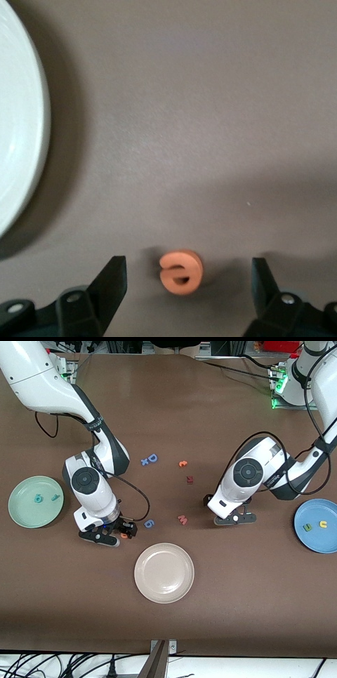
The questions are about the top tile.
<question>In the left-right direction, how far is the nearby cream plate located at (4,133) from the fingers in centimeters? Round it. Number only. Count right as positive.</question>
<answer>-13</answer>
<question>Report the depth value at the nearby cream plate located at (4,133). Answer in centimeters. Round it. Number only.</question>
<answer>18</answer>
